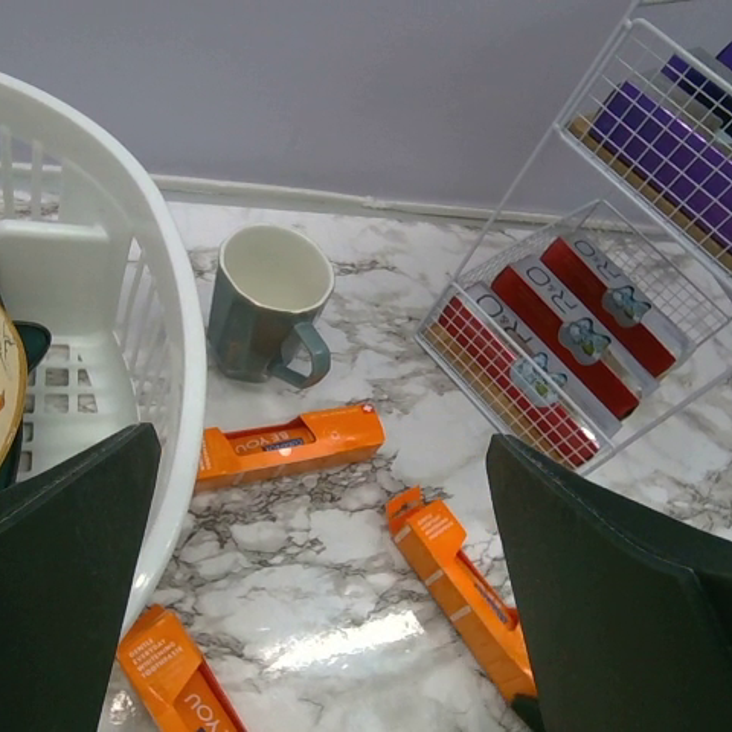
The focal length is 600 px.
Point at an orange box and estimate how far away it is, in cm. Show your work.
Location: (429, 537)
Edges: (444, 611), (485, 582)
Apparent span = √((485 − 444)² + (611 − 582)²) = 50 px
Physical span ≈ 3.6 cm
Depth = focal length × physical span ÷ apparent span = 600 × 3.6 ÷ 50 = 43.2 cm
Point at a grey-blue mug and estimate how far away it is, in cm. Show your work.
Location: (273, 281)
Edges: (264, 380), (284, 229)
Apparent span = √((284 − 264)² + (380 − 229)²) = 152 px
Physical span ≈ 11.9 cm
Depth = focal length × physical span ÷ apparent span = 600 × 11.9 ÷ 152 = 47.0 cm
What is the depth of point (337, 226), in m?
0.637
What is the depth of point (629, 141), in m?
0.374
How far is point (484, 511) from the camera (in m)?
0.500
